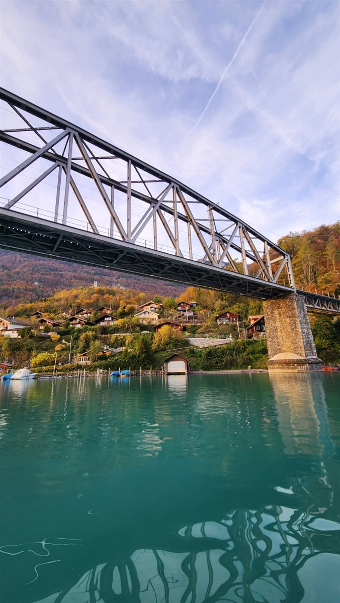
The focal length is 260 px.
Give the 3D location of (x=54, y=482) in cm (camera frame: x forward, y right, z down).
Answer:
(396, -178, 277)

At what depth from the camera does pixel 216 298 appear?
73125 mm

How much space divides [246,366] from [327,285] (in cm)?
2430

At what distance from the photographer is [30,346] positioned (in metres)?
53.3

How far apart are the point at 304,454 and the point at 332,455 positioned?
487 millimetres

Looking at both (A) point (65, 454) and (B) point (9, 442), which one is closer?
(A) point (65, 454)

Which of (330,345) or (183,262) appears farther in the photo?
(330,345)

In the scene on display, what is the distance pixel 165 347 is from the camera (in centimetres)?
4756

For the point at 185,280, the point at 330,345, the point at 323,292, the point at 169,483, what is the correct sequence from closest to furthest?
1. the point at 169,483
2. the point at 185,280
3. the point at 330,345
4. the point at 323,292

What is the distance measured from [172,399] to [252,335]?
3945cm

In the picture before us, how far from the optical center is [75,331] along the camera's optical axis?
59.3 metres

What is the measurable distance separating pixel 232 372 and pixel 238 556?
36.0 m

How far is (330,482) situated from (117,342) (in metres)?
51.3

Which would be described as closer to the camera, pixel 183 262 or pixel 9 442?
pixel 9 442

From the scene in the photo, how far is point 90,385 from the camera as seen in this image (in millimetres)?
26016

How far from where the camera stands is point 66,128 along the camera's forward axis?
54.4 ft

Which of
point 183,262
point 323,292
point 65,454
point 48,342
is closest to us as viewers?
point 65,454

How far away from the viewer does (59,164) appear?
16.5 metres

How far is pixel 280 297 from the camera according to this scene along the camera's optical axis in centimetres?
3231

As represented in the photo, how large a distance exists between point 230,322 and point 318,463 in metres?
55.2

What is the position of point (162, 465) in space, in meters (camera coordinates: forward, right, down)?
(4.53, -0.13, 2.87)

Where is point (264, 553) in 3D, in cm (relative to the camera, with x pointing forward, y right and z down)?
(221, 81, 216)

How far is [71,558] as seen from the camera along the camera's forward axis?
7.40 feet
